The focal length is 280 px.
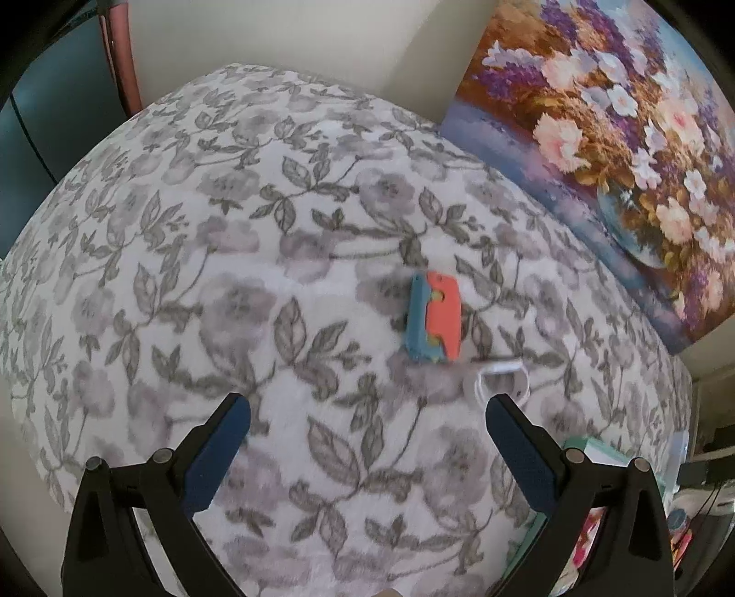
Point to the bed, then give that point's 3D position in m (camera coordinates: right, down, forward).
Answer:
(184, 276), at (-0.156, -0.034, 0.205)

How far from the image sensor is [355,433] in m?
0.188

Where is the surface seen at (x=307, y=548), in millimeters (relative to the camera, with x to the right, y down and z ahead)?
(-42, 168, 149)

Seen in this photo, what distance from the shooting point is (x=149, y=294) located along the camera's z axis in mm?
194

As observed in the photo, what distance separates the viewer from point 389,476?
179 mm

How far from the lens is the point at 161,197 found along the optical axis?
0.230m

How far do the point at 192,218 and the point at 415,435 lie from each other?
27.8cm

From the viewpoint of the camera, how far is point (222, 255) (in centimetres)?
21.7

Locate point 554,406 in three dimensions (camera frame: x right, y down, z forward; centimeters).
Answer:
(18.0, 8.7, 21.7)

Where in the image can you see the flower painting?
(620, 138)

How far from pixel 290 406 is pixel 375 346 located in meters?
0.078

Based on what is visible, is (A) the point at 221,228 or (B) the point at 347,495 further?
(A) the point at 221,228

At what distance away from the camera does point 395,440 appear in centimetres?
19.0

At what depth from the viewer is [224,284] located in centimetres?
20.9

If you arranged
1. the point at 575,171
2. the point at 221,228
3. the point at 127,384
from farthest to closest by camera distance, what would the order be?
the point at 575,171 > the point at 221,228 > the point at 127,384

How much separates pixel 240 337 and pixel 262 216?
0.115 m

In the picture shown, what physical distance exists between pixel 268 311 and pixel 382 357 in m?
0.095

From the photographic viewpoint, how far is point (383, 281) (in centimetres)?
23.2

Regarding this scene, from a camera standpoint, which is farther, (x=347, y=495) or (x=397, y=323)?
(x=397, y=323)

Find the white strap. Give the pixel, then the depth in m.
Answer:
(501, 381), 0.218 m

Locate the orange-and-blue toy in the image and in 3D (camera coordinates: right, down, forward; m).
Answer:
(434, 317), at (0.052, 0.002, 0.209)
